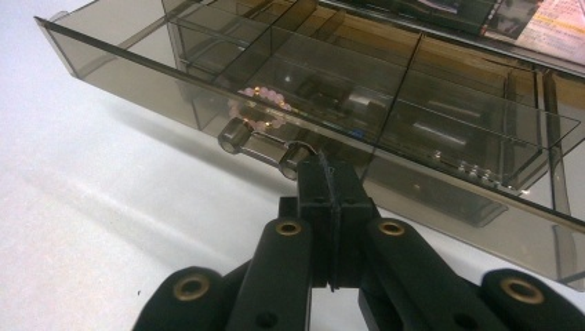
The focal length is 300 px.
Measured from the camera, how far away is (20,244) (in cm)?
16.0

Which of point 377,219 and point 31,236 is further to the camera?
point 31,236

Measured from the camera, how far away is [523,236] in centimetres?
9.3

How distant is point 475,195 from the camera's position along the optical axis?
9.1 centimetres

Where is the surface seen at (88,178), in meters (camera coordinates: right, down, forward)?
(-0.129, 0.009, 0.190)

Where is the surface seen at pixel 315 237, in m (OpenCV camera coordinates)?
(0.006, 0.019, 0.078)

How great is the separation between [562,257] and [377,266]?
70mm

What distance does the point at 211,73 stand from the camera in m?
0.21

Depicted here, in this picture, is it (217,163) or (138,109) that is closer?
(217,163)

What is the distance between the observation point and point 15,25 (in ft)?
0.96

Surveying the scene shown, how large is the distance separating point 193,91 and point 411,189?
0.09 meters

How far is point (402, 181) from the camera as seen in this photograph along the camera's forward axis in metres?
0.10

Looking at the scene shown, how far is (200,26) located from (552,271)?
20.6 cm

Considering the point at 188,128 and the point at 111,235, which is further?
the point at 188,128

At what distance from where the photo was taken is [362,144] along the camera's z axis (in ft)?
0.32

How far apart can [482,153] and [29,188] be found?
0.26m

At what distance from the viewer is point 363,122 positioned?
173 millimetres
